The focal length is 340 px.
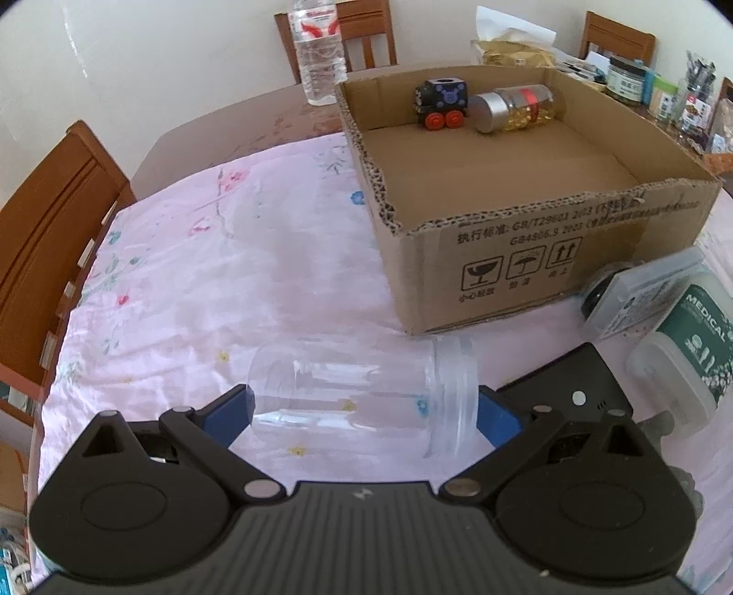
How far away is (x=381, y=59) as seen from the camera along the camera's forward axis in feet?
3.226

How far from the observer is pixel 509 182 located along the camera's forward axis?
239 millimetres

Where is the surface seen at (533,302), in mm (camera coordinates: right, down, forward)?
(98, -3, 179)

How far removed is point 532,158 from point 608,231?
5.92 inches

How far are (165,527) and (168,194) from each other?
38.7 centimetres

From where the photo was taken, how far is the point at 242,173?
324 millimetres

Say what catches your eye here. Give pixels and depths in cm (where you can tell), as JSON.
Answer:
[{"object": "clear plastic jar", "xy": [362, 394]}, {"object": "pink floral tablecloth", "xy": [206, 275], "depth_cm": 23.9}, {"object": "brown wooden chair", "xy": [51, 238]}, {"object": "shallow brown cardboard box", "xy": [527, 220], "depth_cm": 12.7}]

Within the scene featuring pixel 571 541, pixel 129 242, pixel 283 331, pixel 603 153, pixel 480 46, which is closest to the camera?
pixel 571 541

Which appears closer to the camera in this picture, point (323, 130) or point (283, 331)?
point (283, 331)

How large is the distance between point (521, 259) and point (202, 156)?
425mm

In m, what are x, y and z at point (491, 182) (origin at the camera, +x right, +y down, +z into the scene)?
(0.101, -0.098, 0.241)

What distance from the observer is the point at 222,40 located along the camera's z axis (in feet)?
2.730

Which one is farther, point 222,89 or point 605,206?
point 222,89

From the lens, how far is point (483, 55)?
40.3 centimetres

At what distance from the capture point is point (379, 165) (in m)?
0.273

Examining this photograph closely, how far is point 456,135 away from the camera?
29.5cm

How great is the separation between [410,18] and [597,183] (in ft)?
3.823

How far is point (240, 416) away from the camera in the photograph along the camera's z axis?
0.121 metres
